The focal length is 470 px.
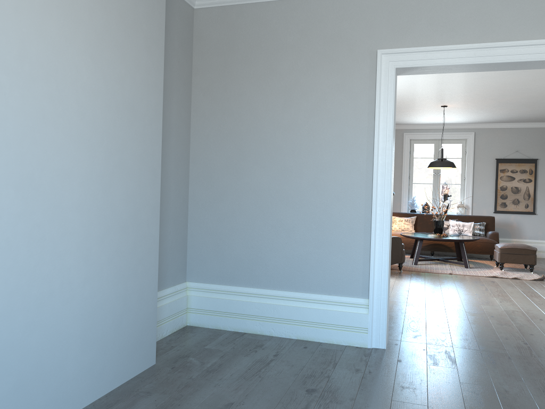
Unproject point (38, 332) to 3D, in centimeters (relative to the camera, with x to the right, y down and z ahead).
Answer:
(-104, 58, 209)

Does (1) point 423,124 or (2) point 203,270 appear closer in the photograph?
(2) point 203,270

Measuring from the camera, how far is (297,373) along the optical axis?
2.96 metres

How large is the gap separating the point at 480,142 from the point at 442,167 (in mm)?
2140

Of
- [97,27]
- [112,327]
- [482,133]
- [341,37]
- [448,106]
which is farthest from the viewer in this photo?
[482,133]

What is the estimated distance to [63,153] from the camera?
221 cm

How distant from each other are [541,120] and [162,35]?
28.6 ft

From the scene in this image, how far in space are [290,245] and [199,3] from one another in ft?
7.01

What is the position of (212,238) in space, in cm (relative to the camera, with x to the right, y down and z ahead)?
(-50, 31, 392)

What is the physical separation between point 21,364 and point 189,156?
7.42 ft

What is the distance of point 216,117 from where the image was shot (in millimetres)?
3904

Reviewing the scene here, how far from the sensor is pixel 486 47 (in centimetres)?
325

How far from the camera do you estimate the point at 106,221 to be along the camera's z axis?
2.52 meters

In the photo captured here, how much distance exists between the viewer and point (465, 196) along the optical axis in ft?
32.9

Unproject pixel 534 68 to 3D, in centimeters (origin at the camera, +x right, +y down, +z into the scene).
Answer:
(186, -95, 336)

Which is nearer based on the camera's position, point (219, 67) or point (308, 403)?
point (308, 403)

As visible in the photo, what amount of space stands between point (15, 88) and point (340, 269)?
249 centimetres

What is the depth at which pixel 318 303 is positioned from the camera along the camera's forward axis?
143 inches

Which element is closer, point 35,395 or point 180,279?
point 35,395

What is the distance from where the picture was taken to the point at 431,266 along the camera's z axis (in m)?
7.83

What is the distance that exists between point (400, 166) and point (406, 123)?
952mm

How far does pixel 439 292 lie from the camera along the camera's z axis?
5668mm

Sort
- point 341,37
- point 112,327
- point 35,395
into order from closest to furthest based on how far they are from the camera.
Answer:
point 35,395
point 112,327
point 341,37
